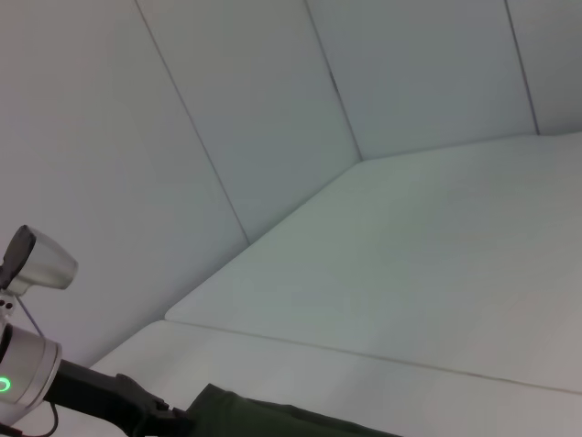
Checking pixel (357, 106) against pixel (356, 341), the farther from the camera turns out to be pixel (357, 106).
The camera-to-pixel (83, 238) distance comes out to 86.8cm.
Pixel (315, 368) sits 59.3cm from the camera.
